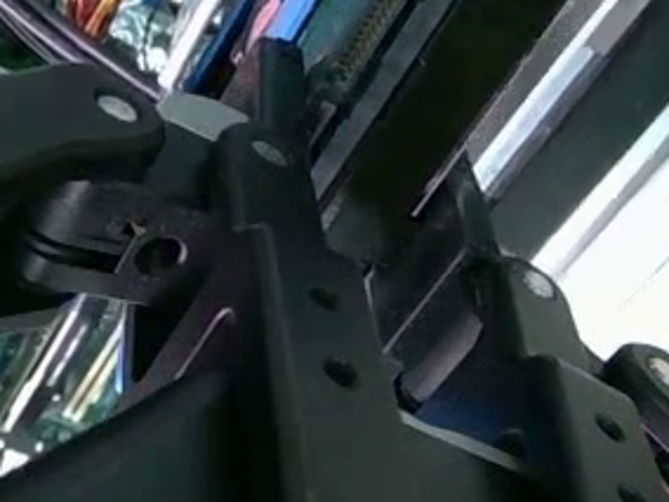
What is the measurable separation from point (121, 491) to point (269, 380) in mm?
16

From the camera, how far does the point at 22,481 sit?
0.07m

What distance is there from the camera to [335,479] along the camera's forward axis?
0.236ft

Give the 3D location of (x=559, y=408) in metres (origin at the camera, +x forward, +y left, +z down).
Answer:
(0.098, -0.023, 0.016)

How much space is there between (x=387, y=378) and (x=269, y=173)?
0.04m

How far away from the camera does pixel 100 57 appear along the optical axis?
299 millimetres

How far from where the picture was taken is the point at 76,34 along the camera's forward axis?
0.975 feet

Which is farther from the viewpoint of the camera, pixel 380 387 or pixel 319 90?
pixel 319 90

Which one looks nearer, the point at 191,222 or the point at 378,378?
the point at 378,378

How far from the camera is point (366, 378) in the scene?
8.5 cm

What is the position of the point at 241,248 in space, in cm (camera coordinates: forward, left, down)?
(9.7, 1.0, 0.0)

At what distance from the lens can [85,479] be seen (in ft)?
0.23

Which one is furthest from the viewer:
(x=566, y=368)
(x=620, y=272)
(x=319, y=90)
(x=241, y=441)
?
(x=620, y=272)

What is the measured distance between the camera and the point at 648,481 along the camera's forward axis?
94 millimetres

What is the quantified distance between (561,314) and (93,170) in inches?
2.51

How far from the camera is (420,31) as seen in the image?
0.435ft

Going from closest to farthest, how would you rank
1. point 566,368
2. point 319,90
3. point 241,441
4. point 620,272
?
1. point 241,441
2. point 566,368
3. point 319,90
4. point 620,272

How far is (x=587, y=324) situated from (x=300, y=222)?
410 mm

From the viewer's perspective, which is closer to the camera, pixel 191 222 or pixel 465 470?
pixel 465 470

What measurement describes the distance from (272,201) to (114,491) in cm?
4.3

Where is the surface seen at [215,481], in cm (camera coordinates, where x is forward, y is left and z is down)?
(7.6, 1.0, 1.9)

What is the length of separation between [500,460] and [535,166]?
0.14 metres

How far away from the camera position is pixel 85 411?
1.566 ft
